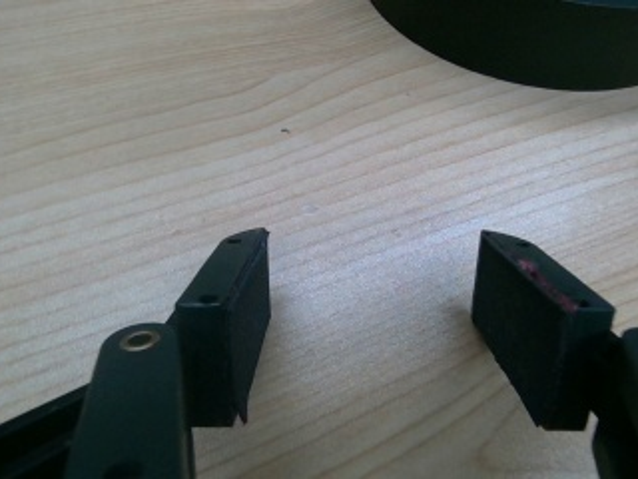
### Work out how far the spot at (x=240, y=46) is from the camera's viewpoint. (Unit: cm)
Around 15.8 centimetres

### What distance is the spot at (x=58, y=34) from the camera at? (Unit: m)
Around 0.163 metres

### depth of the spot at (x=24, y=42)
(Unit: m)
Around 0.161 metres

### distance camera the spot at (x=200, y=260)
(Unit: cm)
Around 11.6 centimetres

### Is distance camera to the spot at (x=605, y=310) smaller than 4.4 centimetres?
No

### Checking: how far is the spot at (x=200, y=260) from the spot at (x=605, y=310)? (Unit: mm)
Around 91 millimetres

